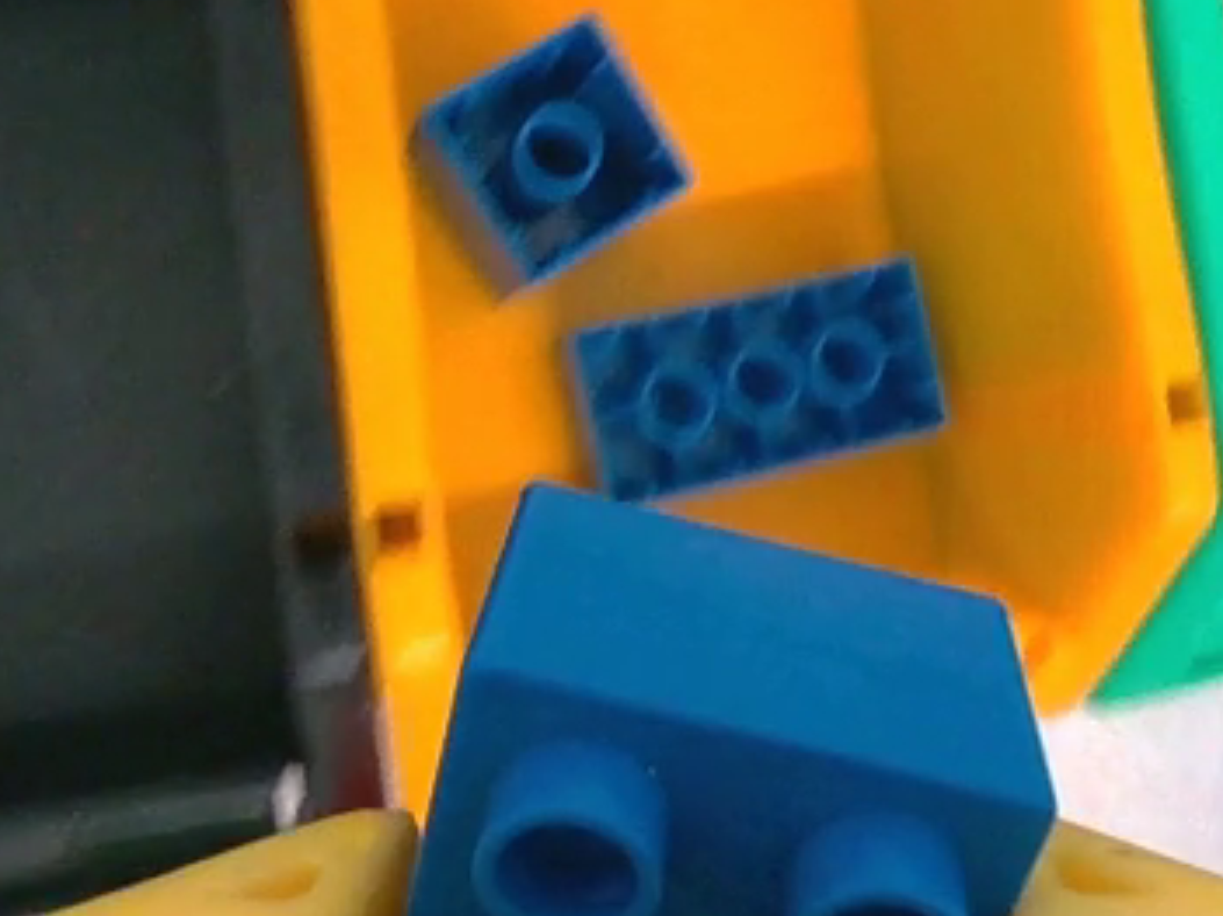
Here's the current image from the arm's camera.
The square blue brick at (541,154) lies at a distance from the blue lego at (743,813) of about 6.2 inches.
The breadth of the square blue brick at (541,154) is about 1.5 inches.
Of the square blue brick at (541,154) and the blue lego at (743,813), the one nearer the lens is the blue lego.
